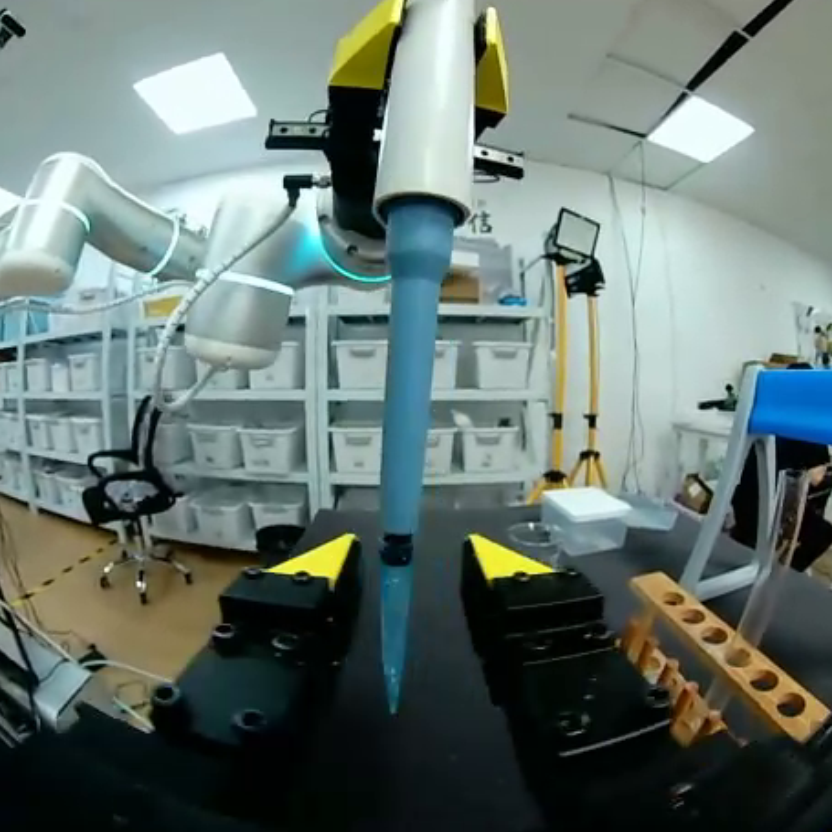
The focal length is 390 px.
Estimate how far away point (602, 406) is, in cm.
237.8
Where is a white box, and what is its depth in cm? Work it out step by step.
Location: (501, 361)
Edge pixels: (502, 342), (502, 388)
Span in pixels = 388 − 342 = 46 px
Physical span ≈ 22.6 cm
Distance from the camera = focal length × physical span / span in pixels = 390 × 22.6 / 46 = 191.6 cm
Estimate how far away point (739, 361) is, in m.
2.42
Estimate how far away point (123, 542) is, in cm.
179.9
